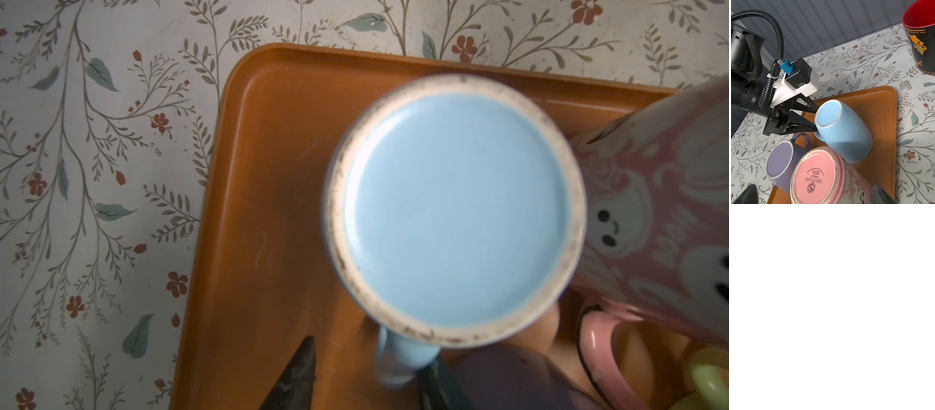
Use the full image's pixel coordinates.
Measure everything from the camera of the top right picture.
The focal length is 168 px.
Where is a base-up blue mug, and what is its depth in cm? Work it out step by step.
Pixel: (845, 133)
Opposite edges: (817, 109), (870, 152)
Size in pixels = √((870 - 817)² + (152 - 109)²) = 68 px
Real size ≈ 12.2 cm
Depth = focal length × real size / size in pixels = 168 × 12.2 / 68 = 30.1 cm
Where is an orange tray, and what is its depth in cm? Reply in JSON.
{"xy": [881, 107], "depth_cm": 36.2}
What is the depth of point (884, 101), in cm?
36.7
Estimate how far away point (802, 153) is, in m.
0.320
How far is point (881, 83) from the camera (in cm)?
40.8
